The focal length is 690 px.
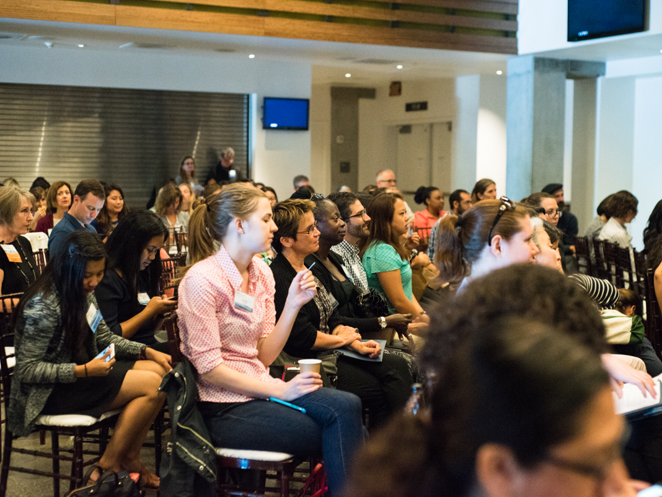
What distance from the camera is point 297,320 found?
2.92 m

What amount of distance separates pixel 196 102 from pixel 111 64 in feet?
4.40

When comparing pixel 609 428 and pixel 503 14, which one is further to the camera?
pixel 503 14

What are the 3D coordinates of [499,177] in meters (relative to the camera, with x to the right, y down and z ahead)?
(2.99, -1.26, 12.27)

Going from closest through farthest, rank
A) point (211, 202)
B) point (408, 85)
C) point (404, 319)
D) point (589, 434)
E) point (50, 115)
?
point (589, 434)
point (211, 202)
point (404, 319)
point (50, 115)
point (408, 85)

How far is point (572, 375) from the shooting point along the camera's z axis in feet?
2.29

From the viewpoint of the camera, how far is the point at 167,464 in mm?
2283

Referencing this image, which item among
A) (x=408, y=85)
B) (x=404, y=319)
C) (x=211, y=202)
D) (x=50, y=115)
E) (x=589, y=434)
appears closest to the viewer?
(x=589, y=434)

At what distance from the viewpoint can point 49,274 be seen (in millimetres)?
2651

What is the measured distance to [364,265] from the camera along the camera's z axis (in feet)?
12.9

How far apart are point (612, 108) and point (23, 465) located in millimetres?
10835

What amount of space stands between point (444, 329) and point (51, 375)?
2.06m

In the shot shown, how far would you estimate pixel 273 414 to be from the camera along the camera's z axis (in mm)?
2337

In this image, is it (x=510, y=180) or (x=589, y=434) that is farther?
(x=510, y=180)

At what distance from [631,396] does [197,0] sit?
289 inches

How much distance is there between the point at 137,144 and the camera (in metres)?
10.4

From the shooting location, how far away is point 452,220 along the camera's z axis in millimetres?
3220

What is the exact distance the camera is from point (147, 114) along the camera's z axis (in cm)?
1038

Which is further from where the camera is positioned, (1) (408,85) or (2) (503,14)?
(1) (408,85)

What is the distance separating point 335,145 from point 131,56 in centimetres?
573

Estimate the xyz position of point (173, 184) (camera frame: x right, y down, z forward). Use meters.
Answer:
(-1.71, -0.69, 7.55)

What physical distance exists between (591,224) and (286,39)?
14.1 feet

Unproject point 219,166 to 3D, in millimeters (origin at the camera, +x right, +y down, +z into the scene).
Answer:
(-1697, -1249, 10628)
